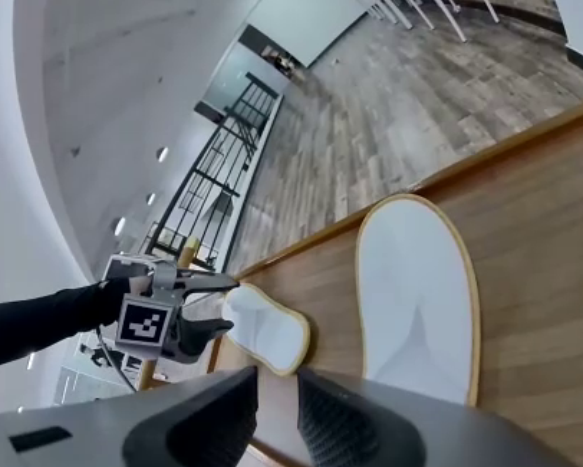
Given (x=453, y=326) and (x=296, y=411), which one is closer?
(x=453, y=326)

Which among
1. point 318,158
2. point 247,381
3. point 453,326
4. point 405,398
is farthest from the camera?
point 318,158

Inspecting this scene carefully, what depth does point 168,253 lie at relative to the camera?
2.423 metres

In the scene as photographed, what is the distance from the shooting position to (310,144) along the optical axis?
2460mm

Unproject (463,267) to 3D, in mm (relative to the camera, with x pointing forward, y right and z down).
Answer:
(139, 128, 22)

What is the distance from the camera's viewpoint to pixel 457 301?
5.14 inches

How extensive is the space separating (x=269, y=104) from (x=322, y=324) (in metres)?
6.643

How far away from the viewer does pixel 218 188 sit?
3531 millimetres

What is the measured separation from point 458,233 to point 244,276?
386 mm

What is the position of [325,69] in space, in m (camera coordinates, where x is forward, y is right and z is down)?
(3.833, 0.681, -3.215)

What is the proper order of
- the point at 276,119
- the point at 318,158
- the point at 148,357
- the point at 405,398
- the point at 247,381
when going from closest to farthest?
the point at 405,398, the point at 247,381, the point at 148,357, the point at 318,158, the point at 276,119

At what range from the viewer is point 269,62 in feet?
18.386

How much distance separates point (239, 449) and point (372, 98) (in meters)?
2.370

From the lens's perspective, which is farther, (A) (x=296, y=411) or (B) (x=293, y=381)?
(B) (x=293, y=381)

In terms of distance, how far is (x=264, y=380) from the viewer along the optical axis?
0.250 meters

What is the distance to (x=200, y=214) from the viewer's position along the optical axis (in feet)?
11.092

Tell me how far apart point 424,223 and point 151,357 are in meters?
0.312

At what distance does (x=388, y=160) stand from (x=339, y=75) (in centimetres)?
252.2

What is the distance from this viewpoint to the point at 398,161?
1230mm

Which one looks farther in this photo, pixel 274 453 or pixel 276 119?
pixel 276 119

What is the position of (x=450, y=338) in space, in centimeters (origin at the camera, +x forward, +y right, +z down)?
(12.7, 11.7, 7.2)

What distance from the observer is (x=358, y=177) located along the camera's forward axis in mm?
1472

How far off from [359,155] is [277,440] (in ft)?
5.552
